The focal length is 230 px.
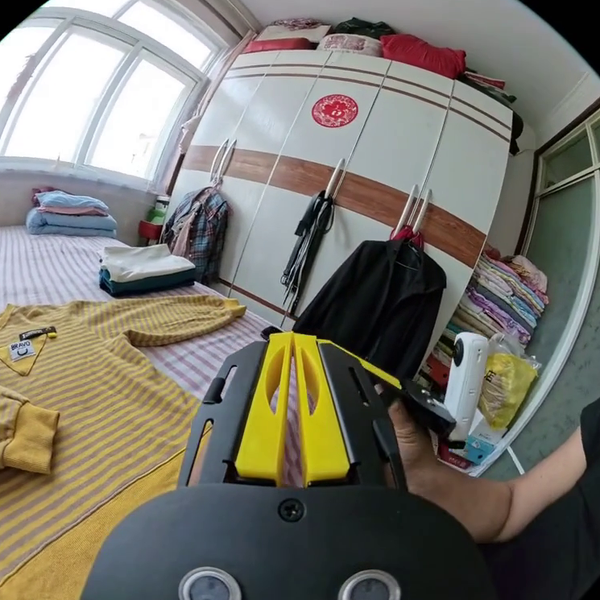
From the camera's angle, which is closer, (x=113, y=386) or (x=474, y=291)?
(x=113, y=386)

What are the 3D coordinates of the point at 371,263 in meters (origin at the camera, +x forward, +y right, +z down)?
(1.304, 0.421, -0.219)

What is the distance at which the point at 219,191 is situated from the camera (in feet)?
5.571

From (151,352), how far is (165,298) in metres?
0.308

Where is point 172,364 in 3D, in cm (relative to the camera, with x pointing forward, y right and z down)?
(44.5, -28.7, 13.9)

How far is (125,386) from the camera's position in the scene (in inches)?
12.49

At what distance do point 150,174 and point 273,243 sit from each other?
6.202 ft

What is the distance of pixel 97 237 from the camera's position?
3.533 ft

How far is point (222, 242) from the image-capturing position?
1.697 m

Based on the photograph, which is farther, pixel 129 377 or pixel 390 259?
pixel 390 259

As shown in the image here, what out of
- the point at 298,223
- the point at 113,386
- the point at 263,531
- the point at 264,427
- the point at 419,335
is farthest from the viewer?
the point at 298,223

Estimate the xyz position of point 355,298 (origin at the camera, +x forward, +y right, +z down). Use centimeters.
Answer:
(131.4, 32.6, -1.4)

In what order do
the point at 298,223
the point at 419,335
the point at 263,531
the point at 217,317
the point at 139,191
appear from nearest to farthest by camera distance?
the point at 263,531 → the point at 217,317 → the point at 419,335 → the point at 298,223 → the point at 139,191

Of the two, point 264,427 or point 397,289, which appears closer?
point 264,427

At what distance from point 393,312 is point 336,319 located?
33.6 cm

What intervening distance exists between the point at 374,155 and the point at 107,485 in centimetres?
184.2

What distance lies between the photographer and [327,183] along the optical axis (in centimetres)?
144.9

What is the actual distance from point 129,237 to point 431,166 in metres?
2.673

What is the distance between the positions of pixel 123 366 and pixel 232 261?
1465mm

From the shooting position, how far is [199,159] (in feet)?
5.746

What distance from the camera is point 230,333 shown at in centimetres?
68.5

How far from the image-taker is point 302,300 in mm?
1585

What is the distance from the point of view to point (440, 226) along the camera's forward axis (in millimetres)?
1259
